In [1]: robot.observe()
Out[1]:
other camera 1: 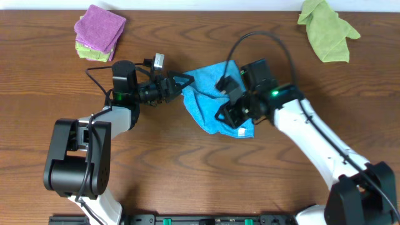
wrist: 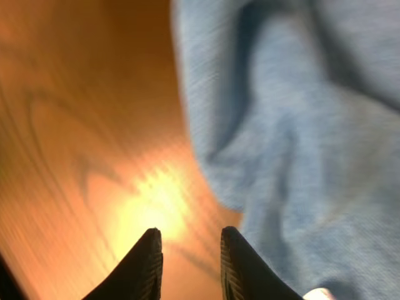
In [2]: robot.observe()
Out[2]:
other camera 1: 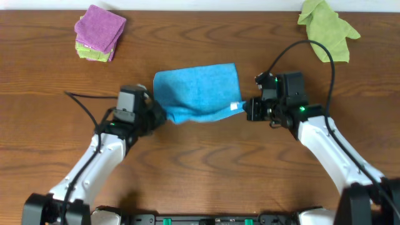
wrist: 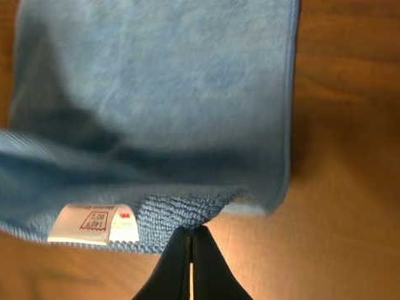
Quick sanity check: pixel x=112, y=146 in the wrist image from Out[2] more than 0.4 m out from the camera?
nope
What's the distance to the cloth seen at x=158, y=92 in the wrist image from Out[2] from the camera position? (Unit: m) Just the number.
0.212
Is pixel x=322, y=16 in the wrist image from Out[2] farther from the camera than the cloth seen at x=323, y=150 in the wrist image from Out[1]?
nope
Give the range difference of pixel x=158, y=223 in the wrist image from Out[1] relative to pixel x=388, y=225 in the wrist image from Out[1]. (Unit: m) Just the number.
0.056
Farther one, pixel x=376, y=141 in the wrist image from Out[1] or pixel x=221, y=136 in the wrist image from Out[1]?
pixel x=221, y=136 in the wrist image from Out[1]
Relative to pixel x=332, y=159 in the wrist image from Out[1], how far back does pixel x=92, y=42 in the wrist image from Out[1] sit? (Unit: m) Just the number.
0.072
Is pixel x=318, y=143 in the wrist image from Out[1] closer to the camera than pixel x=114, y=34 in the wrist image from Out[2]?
yep
